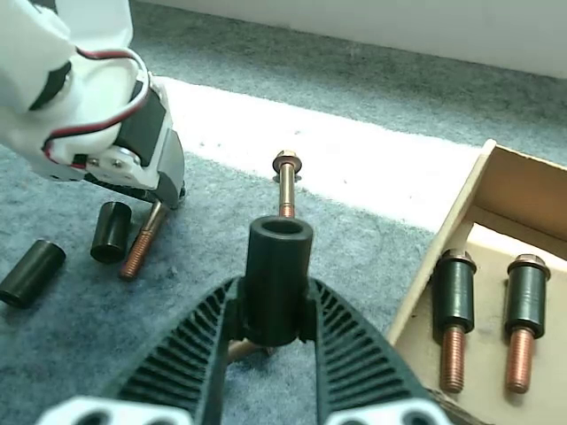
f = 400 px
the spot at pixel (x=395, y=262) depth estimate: 0.234 m
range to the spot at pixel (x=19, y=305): 0.205 m
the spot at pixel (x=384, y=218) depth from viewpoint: 0.257 m
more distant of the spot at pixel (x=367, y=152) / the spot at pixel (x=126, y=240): The spot at pixel (x=367, y=152)
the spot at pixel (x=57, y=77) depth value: 0.144 m
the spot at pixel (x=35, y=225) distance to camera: 0.246 m
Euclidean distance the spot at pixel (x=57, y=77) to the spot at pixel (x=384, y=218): 0.190 m
